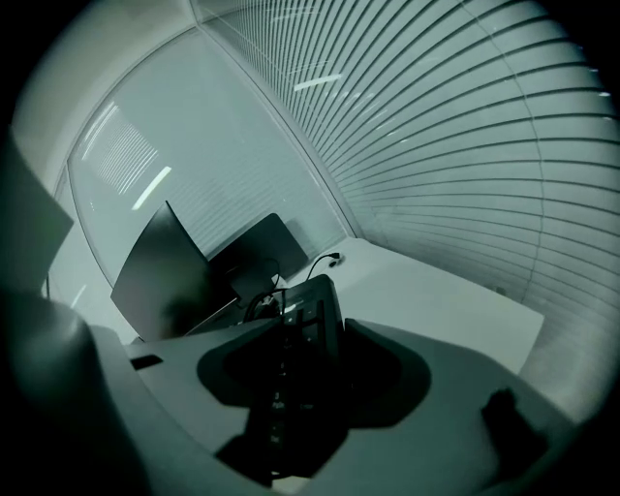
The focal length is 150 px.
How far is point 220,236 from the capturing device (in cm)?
52.4

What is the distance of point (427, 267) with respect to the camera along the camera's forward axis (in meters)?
0.240

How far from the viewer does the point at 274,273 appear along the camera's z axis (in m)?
0.542

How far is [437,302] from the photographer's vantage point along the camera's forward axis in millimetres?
177

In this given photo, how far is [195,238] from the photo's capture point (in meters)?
0.503

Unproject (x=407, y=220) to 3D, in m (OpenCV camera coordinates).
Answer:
(0.239, -0.070, 0.331)

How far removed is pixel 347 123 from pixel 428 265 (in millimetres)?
363

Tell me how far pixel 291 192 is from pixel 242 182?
19.1 cm

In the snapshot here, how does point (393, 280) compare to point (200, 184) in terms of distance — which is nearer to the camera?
point (393, 280)

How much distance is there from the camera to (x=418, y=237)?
328 millimetres

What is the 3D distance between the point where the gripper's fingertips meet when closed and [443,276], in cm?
25.1

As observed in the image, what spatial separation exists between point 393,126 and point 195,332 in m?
0.780

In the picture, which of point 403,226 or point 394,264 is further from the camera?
point 403,226

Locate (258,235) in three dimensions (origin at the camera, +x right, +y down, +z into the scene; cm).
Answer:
(-19.1, -4.3, 49.5)

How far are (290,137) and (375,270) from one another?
564mm

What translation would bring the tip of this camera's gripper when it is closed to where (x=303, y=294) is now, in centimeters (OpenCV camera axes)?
(-0.1, -1.4, 1.4)

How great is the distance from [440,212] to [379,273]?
183 millimetres

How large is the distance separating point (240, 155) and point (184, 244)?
385 millimetres

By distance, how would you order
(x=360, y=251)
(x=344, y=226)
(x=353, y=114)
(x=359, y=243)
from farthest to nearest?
(x=344, y=226) → (x=359, y=243) → (x=360, y=251) → (x=353, y=114)

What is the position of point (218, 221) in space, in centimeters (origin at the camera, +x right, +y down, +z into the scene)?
(-36.7, -10.4, 51.0)

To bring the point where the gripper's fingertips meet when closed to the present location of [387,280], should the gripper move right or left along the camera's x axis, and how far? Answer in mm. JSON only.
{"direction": "right", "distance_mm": 164}

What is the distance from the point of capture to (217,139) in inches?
17.26

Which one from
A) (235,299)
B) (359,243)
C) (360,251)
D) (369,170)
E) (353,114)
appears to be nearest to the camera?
(353,114)

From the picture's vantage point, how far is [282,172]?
524mm

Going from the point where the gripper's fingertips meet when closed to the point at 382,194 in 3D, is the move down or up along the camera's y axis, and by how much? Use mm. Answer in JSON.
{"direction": "up", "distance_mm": 196}

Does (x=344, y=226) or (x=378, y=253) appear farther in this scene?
(x=344, y=226)

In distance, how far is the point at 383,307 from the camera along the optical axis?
238 millimetres
